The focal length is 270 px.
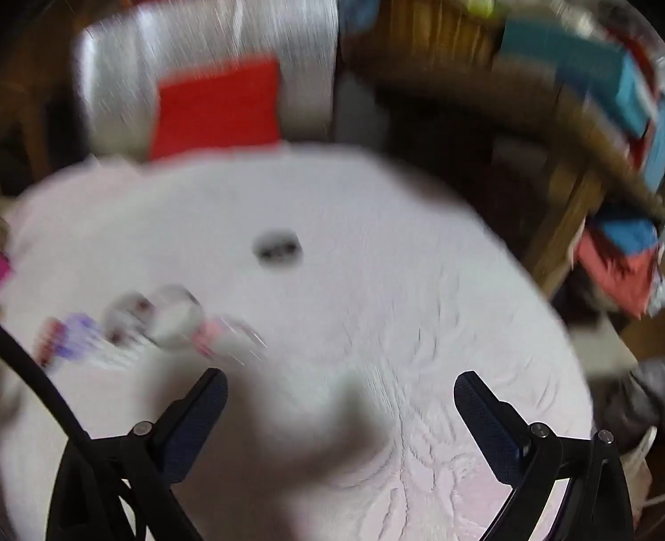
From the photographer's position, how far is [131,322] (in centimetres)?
21.7

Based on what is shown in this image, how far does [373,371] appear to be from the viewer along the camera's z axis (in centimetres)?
20.3

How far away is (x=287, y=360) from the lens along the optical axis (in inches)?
8.17

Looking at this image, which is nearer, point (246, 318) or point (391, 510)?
point (391, 510)

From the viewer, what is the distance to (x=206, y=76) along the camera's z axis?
0.653m

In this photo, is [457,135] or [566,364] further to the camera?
[457,135]

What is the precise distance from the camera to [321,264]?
0.993 feet

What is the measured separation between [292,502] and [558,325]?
0.342 m

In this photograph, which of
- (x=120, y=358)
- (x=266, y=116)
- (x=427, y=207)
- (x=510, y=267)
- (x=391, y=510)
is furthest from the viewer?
(x=266, y=116)

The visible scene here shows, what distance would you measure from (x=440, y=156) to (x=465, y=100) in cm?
49.9

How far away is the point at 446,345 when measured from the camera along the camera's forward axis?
8.86 inches

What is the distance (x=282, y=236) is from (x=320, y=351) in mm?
172

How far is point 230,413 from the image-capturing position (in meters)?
0.166

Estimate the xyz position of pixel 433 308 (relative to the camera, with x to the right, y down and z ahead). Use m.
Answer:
(0.102, 0.037, 0.259)

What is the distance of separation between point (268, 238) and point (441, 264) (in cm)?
21.6

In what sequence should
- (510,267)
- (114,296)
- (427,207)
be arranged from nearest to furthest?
1. (114,296)
2. (510,267)
3. (427,207)

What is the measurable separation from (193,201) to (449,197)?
481 millimetres

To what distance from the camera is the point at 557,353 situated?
8.50 inches

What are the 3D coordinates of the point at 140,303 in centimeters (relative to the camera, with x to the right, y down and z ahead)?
(-20.4, 3.0, 23.7)

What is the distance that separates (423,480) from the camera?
0.439ft

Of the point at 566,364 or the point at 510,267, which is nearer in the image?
the point at 566,364

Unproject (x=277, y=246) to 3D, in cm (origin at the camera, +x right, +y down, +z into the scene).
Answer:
(-6.6, -2.9, 32.2)

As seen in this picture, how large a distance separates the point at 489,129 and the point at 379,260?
0.624 meters
